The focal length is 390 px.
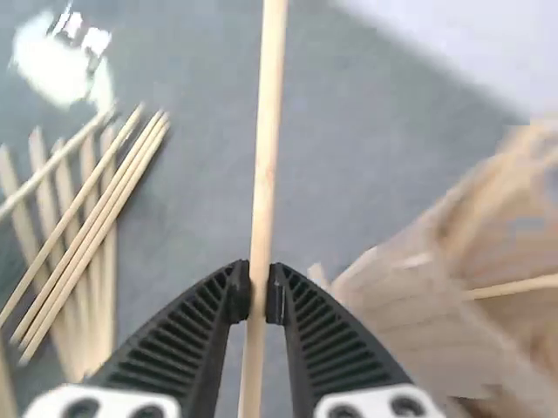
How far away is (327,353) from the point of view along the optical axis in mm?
91

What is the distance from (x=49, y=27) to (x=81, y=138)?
0.418 ft

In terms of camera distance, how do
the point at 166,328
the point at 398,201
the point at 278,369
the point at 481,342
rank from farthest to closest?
the point at 398,201 > the point at 278,369 > the point at 481,342 > the point at 166,328

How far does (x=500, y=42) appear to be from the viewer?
36.9 centimetres

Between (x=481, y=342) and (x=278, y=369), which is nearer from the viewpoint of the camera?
(x=481, y=342)

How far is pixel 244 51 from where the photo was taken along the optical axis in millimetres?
394

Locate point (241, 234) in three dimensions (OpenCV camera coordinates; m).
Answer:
(-0.038, 0.021, 0.325)

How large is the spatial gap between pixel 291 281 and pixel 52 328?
0.784 feet

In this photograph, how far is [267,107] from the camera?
0.390ft

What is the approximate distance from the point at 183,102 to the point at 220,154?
63 millimetres

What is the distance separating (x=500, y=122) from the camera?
1.364 feet

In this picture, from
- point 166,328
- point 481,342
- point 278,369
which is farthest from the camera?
point 278,369

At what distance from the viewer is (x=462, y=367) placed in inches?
8.16

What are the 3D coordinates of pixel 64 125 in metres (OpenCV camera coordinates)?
(-0.190, -0.071, 0.336)

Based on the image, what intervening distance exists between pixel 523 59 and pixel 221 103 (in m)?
0.29

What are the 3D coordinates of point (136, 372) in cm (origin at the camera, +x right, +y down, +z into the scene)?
(-3.2, 3.4, 8.3)

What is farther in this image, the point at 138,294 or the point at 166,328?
the point at 138,294

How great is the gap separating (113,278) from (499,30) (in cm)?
39.6

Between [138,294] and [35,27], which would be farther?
[35,27]

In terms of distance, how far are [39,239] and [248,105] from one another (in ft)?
0.68

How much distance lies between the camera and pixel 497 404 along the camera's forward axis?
0.671ft

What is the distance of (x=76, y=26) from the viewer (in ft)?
1.23

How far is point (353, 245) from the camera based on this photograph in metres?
0.34
